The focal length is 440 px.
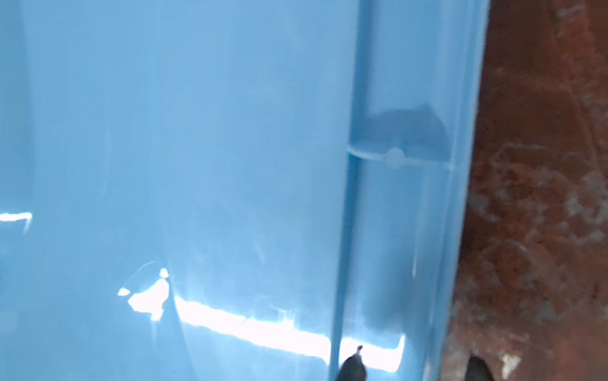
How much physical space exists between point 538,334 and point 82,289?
0.111m

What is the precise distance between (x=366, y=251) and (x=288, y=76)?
0.041m

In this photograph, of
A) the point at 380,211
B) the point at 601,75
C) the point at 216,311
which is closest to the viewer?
the point at 601,75

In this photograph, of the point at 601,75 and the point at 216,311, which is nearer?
the point at 601,75

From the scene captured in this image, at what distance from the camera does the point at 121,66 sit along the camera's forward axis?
106 millimetres

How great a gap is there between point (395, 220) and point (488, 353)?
0.040 m

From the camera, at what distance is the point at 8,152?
0.396ft

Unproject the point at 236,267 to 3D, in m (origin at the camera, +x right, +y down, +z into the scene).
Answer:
(-0.014, 0.016, 0.114)

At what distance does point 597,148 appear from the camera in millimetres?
83

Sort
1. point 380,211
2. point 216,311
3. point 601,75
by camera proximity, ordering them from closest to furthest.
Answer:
point 601,75 < point 380,211 < point 216,311

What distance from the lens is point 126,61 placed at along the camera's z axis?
0.105 metres

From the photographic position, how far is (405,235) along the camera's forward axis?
0.328 feet

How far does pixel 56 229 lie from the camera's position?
124 mm

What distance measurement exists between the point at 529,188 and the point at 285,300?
0.062 meters

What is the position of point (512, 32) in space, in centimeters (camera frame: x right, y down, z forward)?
(4.2, -3.0, 8.1)

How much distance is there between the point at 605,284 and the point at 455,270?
1.37 inches

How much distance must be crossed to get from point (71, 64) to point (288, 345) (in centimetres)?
7.8

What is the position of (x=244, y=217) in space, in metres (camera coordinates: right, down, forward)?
(-0.012, 0.005, 0.109)

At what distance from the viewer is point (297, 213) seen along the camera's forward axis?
0.345ft

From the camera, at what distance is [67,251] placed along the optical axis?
0.412 ft

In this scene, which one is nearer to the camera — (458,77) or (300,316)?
(458,77)

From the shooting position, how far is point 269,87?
0.320 ft

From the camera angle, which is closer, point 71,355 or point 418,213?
point 418,213
